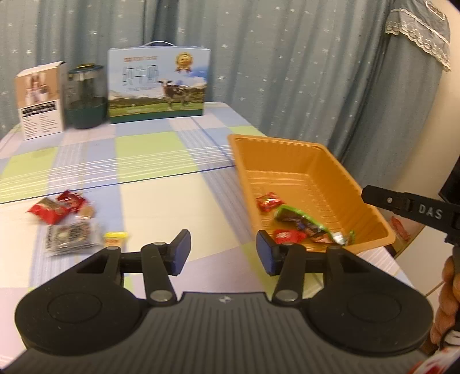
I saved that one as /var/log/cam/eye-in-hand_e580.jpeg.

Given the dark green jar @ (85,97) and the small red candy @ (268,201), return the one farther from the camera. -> the dark green jar
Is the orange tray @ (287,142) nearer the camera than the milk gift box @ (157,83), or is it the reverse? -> the orange tray
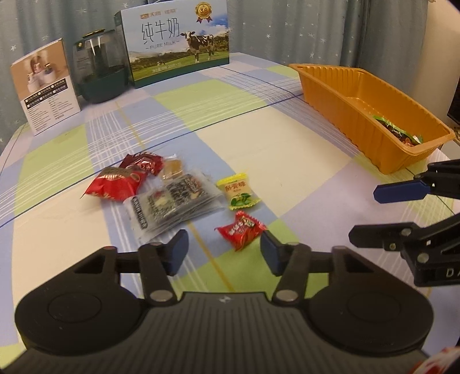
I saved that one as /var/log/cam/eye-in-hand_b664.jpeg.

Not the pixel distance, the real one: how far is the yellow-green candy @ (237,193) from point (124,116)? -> approximately 269 mm
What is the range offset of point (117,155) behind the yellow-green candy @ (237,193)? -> approximately 64 mm
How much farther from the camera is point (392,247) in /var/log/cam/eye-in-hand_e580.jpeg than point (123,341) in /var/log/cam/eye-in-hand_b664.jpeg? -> 1010 mm
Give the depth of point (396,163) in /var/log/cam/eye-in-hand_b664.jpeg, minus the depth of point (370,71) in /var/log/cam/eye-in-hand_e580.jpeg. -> -744 mm
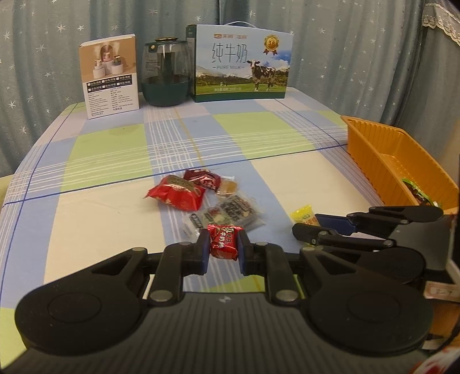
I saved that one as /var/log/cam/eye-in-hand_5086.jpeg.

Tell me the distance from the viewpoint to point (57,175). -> approximately 270 mm
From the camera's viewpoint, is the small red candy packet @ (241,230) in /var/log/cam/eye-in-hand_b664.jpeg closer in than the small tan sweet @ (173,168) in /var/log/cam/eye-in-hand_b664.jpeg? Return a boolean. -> true
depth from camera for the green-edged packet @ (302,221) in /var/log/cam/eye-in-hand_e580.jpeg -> approximately 291 mm
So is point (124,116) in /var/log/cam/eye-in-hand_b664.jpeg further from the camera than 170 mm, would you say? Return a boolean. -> true
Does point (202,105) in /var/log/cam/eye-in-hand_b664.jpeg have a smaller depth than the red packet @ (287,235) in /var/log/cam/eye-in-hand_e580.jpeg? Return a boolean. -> false
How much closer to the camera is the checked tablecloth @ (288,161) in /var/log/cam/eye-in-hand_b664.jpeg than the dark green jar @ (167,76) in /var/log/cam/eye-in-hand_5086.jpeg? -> 196 mm
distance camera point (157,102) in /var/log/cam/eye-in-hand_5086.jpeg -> approximately 470 mm
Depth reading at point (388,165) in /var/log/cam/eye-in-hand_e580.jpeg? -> approximately 980 mm
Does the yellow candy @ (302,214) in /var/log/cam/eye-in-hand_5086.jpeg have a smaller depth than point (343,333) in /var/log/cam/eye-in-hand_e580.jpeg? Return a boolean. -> false
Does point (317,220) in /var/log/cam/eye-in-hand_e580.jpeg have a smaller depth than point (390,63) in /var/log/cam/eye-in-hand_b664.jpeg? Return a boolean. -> true
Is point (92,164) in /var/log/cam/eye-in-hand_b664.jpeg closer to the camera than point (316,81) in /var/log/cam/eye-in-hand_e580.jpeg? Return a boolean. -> true
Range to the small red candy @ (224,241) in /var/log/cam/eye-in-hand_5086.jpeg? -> approximately 135 mm
